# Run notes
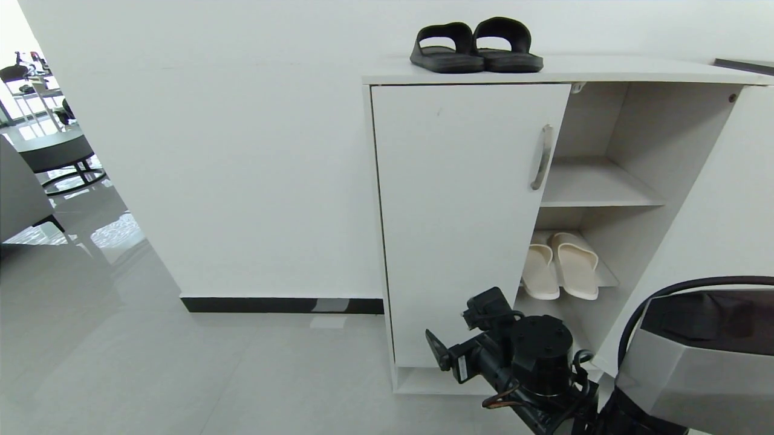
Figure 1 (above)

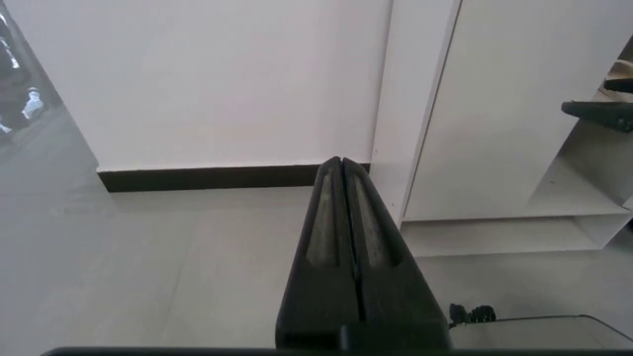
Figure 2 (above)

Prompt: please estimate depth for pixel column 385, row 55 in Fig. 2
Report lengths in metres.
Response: It's roughly 0.615 m from the lens.

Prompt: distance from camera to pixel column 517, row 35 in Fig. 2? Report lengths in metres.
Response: 0.384 m, roughly.

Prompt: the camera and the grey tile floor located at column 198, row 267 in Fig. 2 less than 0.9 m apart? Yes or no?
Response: Yes.

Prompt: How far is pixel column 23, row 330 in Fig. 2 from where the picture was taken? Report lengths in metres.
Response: Depth: 0.533 m.

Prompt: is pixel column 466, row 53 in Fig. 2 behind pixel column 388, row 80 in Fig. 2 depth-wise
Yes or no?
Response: No.

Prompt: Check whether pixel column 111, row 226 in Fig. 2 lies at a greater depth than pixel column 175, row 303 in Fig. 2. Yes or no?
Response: Yes.

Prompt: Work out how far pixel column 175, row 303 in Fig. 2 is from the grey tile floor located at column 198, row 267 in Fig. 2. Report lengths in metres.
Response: Somewhere around 0.075 m.

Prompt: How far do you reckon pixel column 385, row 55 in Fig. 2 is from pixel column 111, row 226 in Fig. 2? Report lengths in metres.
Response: Around 0.662 m, point to point.

